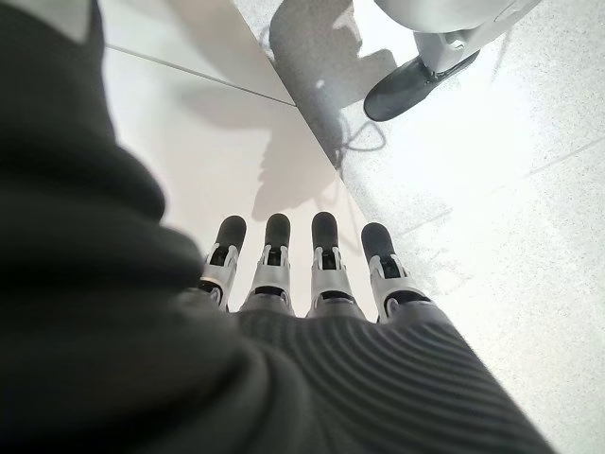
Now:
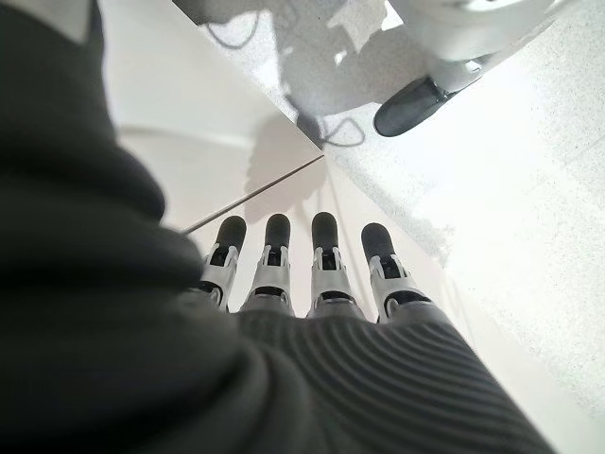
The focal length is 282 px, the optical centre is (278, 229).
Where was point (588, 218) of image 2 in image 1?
[540, 234]
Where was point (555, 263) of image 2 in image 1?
[497, 272]
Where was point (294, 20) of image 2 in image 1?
out of view
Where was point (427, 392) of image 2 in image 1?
on the gripper
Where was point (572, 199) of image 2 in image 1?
[529, 210]
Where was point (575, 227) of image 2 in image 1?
[525, 240]
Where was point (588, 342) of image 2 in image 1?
[513, 359]
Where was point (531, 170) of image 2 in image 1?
[496, 173]
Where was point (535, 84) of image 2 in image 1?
[520, 84]
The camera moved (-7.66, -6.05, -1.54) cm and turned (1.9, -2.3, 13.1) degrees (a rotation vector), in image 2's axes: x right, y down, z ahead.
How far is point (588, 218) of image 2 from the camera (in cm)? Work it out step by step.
Match in image 1: (540, 234)
Lens distortion: small
With the camera's turn undone = (540, 234) rotated by (-1.9, 2.3, -13.1) degrees = (556, 181)
Shift in y = 181 − 218 = -37 px
Pixels from centre = 181 − 229 = -48 px
Depth = (focal length × move down − pixels from centre × move ahead) ÷ shift = (282 × (-6.05) − (-48) × (-1.54)) ÷ (-37) = (-1706.1 − 73.92) ÷ (-37) = -1780.02 ÷ (-37) = 48.1 cm
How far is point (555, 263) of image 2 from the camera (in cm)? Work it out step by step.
Match in image 1: (497, 272)
Lens distortion: small
With the camera's turn undone = (497, 272) rotated by (-1.9, 2.3, -13.1) degrees = (522, 229)
Shift in y = 229 − 263 = -34 px
Pixels from centre = 229 − 229 = 0 px
Depth = (focal length × move down − pixels from centre × move ahead) ÷ shift = (282 × (-6.05) − 0 × (-1.54)) ÷ (-34) = (-1706.1 − 0) ÷ (-34) = -1706.1 ÷ (-34) = 50.2 cm
